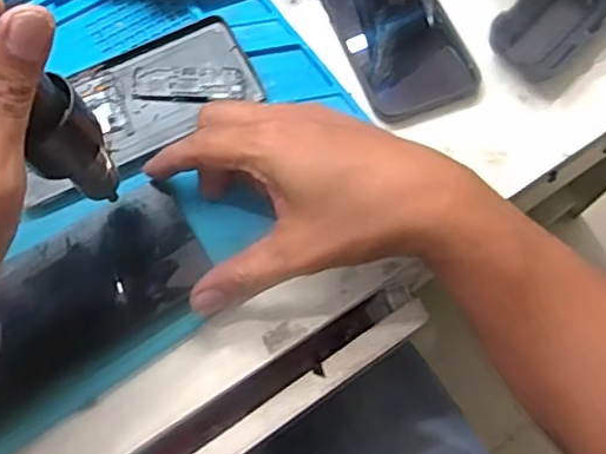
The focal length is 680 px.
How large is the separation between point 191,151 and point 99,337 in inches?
7.22

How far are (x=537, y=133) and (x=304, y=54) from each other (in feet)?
0.521

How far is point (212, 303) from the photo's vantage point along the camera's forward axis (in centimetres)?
37.1

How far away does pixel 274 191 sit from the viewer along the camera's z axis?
35.1 centimetres

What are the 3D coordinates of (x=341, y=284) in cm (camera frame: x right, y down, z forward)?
(2.2, 3.1, 39.8)

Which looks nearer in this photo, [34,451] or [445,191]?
[445,191]

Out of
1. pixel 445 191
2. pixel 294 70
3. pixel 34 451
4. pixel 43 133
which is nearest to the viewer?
pixel 43 133

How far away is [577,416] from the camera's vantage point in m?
0.365

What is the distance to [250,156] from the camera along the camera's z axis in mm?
348

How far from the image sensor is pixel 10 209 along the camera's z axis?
0.253 metres

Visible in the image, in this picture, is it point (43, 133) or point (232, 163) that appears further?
point (232, 163)

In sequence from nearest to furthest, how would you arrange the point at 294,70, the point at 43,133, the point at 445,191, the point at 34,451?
the point at 43,133
the point at 445,191
the point at 34,451
the point at 294,70

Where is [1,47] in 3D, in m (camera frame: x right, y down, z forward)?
(-0.111, -0.066, 0.242)

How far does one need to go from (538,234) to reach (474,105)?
11.9cm

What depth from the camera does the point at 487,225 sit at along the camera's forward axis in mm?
333

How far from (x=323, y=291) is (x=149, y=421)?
11.5cm

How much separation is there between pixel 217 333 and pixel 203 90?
149 millimetres

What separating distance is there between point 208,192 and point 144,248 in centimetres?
11.2

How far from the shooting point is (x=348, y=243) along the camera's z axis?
34.1 cm

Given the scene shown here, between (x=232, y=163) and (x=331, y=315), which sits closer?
(x=232, y=163)

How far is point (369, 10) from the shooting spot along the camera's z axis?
80.9 centimetres

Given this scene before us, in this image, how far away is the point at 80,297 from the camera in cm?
47.8

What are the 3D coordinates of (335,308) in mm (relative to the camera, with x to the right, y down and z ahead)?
(18, 44, 398)
